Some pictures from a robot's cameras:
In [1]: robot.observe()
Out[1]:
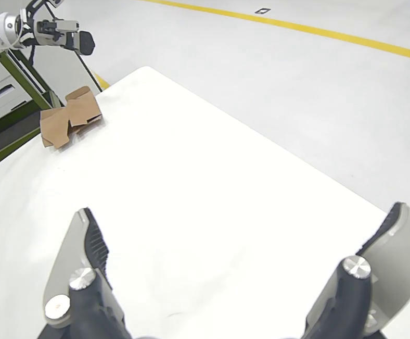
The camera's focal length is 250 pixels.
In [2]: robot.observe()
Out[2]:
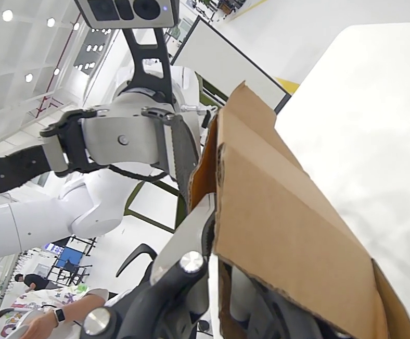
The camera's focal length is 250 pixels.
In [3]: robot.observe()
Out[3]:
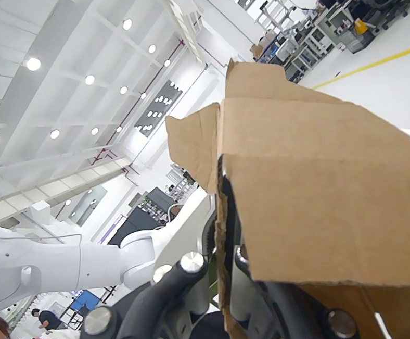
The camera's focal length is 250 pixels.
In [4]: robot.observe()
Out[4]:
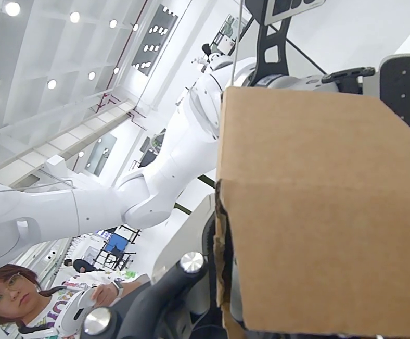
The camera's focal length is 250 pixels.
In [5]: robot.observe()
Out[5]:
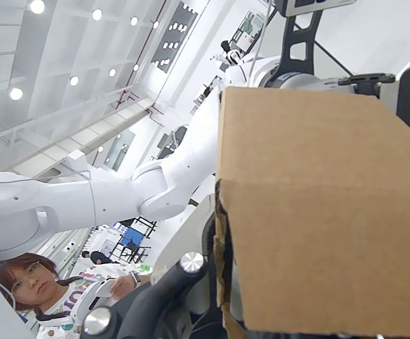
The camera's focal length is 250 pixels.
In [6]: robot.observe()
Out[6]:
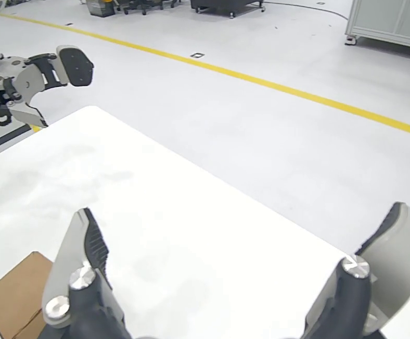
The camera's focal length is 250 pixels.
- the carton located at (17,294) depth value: 29 cm
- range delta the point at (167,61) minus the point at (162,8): -138 cm
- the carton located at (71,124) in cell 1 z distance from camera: 66 cm
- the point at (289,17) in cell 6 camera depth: 337 cm
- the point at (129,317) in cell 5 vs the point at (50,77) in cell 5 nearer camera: The point at (129,317) in cell 5
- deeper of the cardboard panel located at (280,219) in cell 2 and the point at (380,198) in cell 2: The point at (380,198) in cell 2
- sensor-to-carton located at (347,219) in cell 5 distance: 6 cm
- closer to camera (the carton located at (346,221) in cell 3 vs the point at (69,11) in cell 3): The carton located at (346,221) in cell 3
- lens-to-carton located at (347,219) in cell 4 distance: 7 cm
